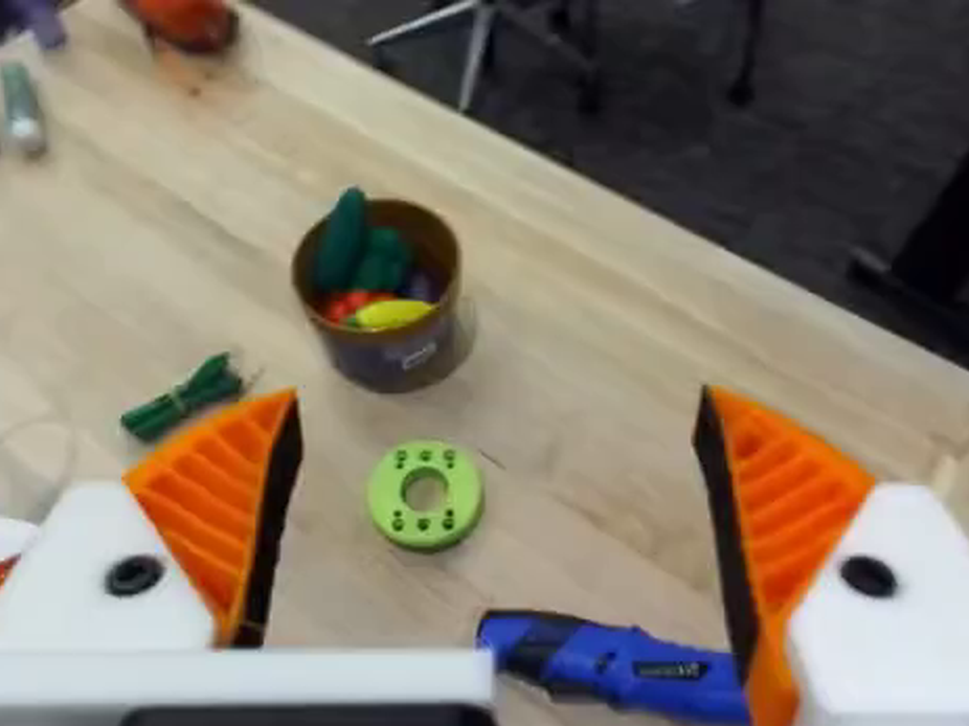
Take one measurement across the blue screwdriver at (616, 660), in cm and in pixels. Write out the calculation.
Actual size ≈ 4.8 cm
Opposite edges: (608, 703), (622, 629)
Size in the image = √((622 - 608)² + (703 - 629)²) = 75 px
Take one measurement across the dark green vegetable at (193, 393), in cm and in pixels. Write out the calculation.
Actual size ≈ 9.8 cm
Opposite edges: (127, 430), (235, 370)
Size in the image = √((235 - 127)² + (430 - 370)²) = 124 px
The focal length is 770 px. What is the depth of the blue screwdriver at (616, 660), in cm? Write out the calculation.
Distance from the camera = focal length · actual size / size in the image = 770 · 4.8 / 75 = 49.3 cm
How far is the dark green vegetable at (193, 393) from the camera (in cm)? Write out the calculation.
Distance from the camera = focal length · actual size / size in the image = 770 · 9.8 / 124 = 60.9 cm
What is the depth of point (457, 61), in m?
2.351
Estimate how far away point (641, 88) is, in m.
2.268
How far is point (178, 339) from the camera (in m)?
0.699
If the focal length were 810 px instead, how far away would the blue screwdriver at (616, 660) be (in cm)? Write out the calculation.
Distance from the camera = focal length · actual size / size in the image = 810 · 4.8 / 75 = 51.8 cm
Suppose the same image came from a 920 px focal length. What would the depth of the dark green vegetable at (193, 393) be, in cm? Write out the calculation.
Distance from the camera = focal length · actual size / size in the image = 920 · 9.8 / 124 = 72.7 cm
